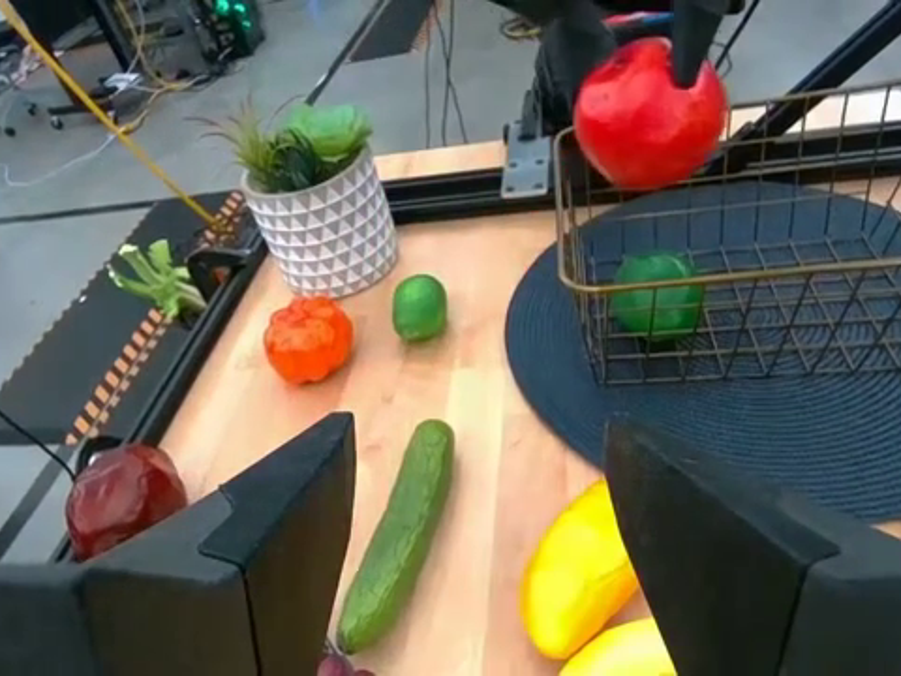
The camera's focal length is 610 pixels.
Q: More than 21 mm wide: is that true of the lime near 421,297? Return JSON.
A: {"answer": true}
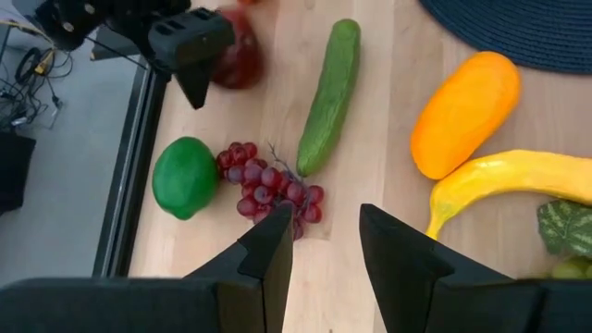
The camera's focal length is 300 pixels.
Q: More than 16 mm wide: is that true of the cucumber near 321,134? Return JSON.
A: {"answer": true}
